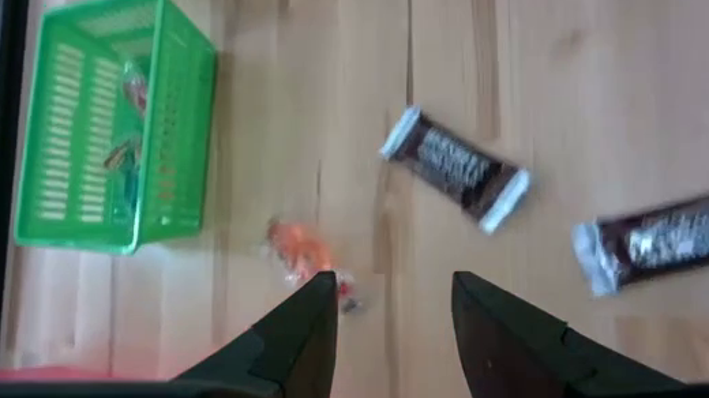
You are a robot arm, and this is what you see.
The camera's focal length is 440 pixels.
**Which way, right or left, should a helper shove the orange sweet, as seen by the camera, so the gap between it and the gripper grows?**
left

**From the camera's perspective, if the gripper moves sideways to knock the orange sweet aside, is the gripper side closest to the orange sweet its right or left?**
left

